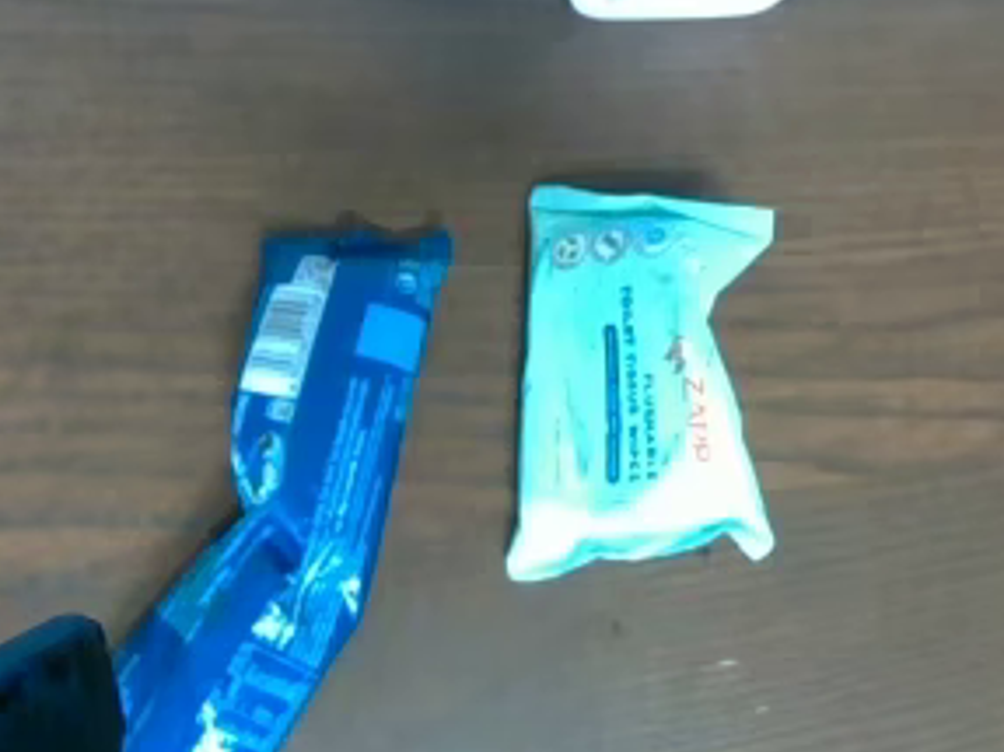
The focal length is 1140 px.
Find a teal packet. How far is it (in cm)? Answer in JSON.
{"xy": [638, 487], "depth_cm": 34.2}
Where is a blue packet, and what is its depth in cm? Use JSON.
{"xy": [229, 659], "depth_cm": 30.5}
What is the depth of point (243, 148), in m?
0.385
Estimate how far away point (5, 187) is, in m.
0.362
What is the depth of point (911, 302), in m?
0.427
